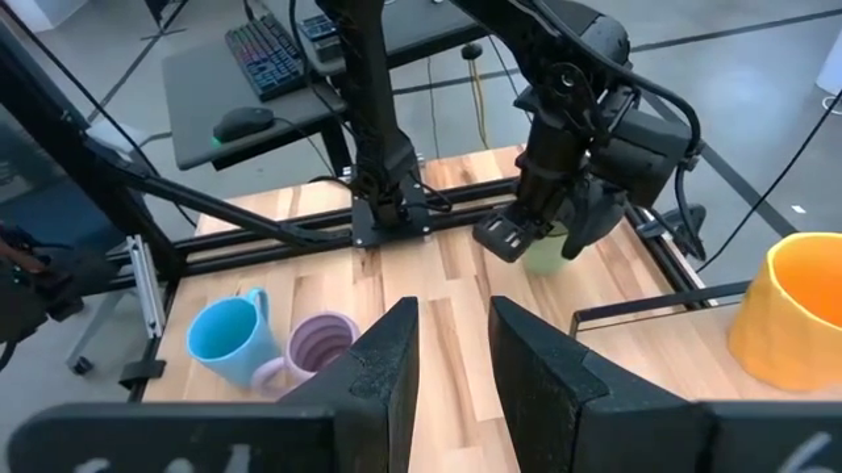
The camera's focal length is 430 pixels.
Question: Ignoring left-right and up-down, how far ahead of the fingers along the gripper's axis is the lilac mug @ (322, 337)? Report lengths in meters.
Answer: 0.331 meters

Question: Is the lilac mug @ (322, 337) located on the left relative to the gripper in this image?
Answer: Yes

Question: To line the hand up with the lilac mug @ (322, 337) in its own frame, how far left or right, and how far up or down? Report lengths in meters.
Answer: Left by 0.121 meters; down by 0.228 meters

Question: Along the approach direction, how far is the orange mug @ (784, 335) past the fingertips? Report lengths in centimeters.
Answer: 15.3 centimeters

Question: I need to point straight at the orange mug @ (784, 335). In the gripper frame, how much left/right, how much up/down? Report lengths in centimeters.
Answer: Right by 24.2 centimeters; down by 10.9 centimeters

